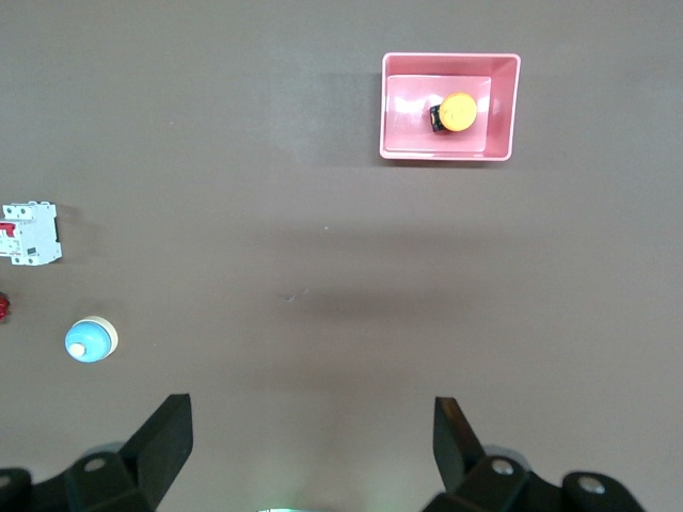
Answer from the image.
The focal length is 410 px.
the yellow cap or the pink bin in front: the yellow cap
